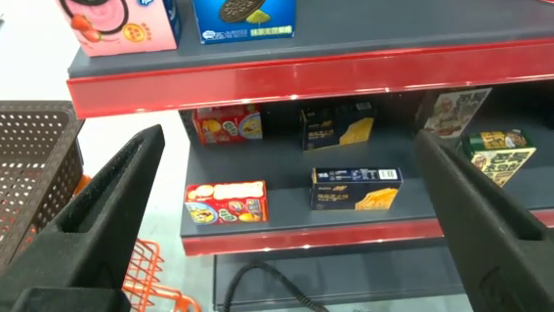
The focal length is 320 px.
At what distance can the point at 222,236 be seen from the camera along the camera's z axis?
2.399 feet

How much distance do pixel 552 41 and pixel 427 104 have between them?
397 mm

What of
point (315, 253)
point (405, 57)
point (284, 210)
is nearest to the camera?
point (405, 57)

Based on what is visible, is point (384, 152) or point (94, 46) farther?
point (384, 152)

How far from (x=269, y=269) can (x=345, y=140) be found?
0.54m

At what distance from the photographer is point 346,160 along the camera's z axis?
2.604 ft

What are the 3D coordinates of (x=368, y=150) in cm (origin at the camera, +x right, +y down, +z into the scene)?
(23.1, -1.4, 81.0)

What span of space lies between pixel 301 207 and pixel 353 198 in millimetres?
119

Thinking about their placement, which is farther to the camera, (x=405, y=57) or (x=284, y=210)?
(x=284, y=210)

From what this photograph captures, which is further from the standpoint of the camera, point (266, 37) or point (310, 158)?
point (310, 158)

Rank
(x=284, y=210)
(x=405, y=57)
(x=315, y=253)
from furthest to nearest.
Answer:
(x=315, y=253) → (x=284, y=210) → (x=405, y=57)

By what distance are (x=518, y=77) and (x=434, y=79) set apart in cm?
8.8

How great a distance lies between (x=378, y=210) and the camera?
718mm

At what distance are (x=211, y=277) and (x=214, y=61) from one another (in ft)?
3.22

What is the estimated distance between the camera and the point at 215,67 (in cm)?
30.4

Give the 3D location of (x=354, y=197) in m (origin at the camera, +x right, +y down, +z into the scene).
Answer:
(0.162, 0.086, 0.675)

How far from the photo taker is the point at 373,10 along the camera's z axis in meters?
0.36

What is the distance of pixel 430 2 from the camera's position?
0.36 m

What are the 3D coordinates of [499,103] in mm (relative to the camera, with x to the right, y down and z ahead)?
(587, -139, 860)

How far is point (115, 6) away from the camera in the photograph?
0.28 meters

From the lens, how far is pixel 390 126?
85.7 centimetres

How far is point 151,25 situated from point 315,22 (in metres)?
0.17

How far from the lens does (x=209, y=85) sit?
0.31 m
